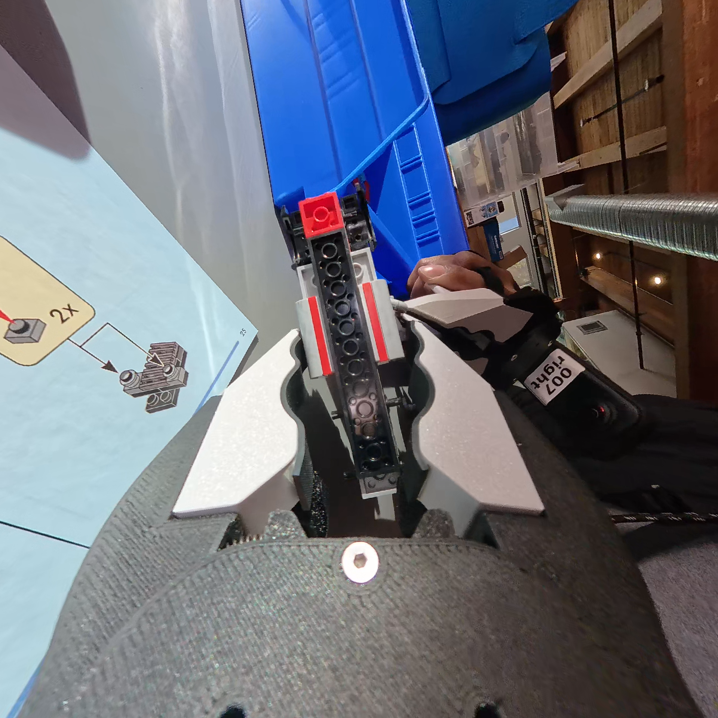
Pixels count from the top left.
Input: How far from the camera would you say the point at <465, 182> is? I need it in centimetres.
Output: 148.9 centimetres
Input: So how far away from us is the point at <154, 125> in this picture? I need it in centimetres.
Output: 12.3 centimetres
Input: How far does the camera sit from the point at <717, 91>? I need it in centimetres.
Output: 241.3 centimetres
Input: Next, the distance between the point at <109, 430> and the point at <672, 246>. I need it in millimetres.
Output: 3935 millimetres
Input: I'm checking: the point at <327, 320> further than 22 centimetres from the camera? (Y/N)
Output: N
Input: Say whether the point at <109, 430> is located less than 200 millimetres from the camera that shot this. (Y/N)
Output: Y
